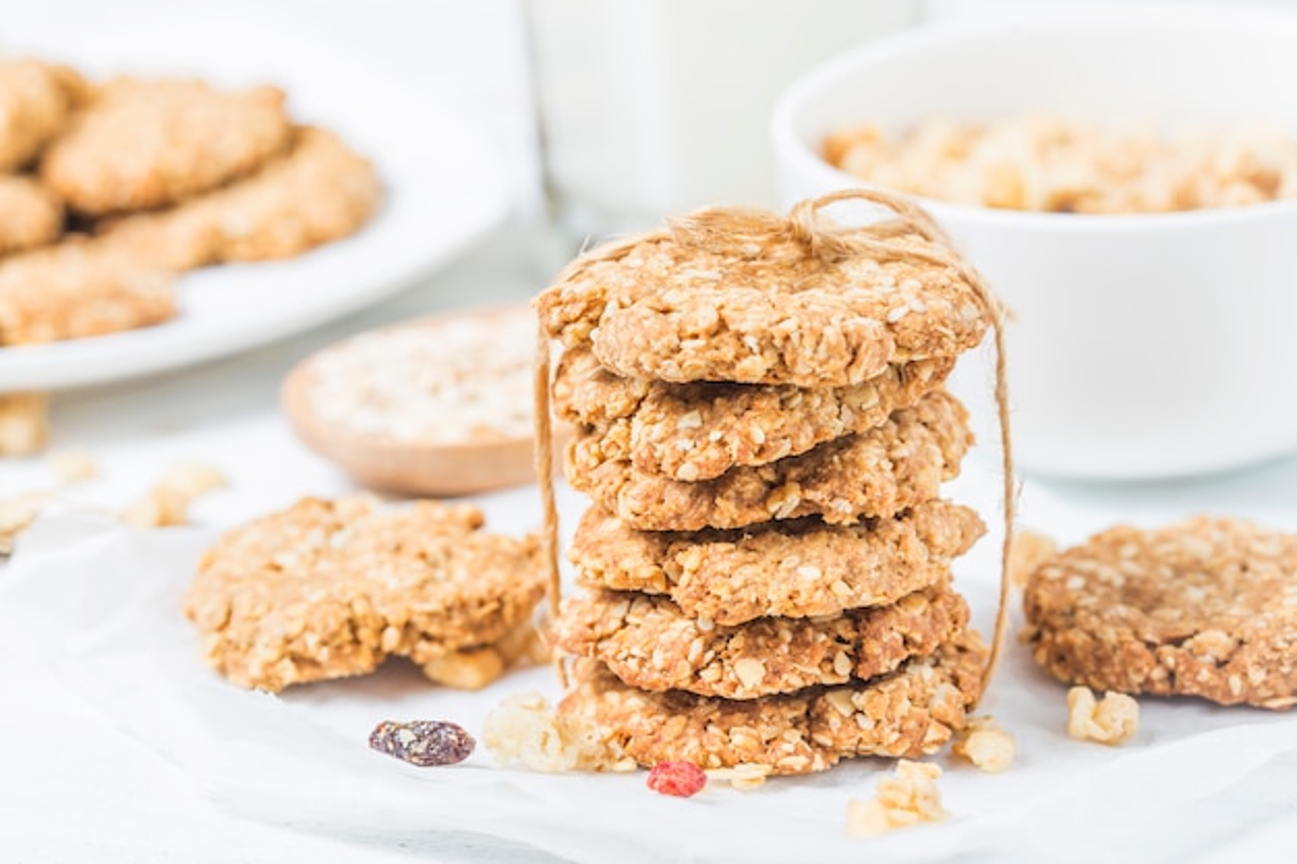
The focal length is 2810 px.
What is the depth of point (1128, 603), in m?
0.506
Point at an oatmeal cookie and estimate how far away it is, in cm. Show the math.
Location: (765, 301)
Endpoints: (537, 305), (981, 301)
Apparent span = √((981 − 537)² + (305 − 301)²) = 444 px
True span ≈ 7.2 cm
Distance = focal length × true span / apparent span = 2810 × 7.2 / 444 = 45.6 cm
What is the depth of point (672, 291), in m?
0.460
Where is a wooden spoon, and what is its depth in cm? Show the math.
Location: (429, 450)
Endpoints: (289, 417), (566, 425)
Apparent span = √((566 − 289)² + (425 − 417)²) = 277 px
True span ≈ 5.9 cm
Distance = focal length × true span / apparent span = 2810 × 5.9 / 277 = 59.9 cm
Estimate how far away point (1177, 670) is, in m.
0.491
